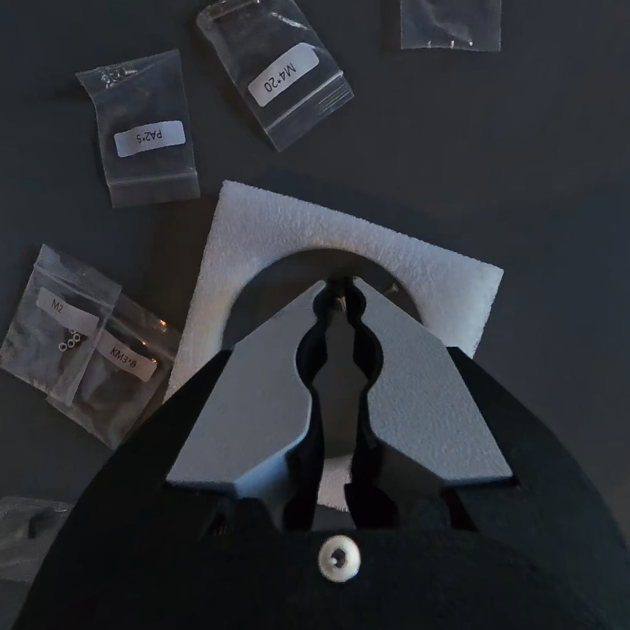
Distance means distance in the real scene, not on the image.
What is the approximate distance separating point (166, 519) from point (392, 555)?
3.7cm

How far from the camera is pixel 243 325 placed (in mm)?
161

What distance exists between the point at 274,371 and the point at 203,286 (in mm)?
75

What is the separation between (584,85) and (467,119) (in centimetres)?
4.9

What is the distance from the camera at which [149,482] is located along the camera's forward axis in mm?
67

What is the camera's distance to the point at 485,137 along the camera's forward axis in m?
0.142

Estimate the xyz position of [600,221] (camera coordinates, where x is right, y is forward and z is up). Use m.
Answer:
(0.121, 0.140, 0.039)

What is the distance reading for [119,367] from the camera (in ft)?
0.556

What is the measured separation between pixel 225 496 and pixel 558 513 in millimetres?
57

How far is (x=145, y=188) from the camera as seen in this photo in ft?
0.526

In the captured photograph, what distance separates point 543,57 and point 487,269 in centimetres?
9.1

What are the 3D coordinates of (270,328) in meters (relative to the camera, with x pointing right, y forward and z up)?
(-0.012, 0.105, -0.004)

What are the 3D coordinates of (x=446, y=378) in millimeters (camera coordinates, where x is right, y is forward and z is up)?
(32, 84, -16)

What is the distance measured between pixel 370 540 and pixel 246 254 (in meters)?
0.116

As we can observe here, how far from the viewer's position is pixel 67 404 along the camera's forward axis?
17.4 centimetres

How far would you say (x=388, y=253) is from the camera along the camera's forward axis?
0.460 feet

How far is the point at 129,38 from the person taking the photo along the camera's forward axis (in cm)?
15.5

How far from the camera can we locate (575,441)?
0.150 meters
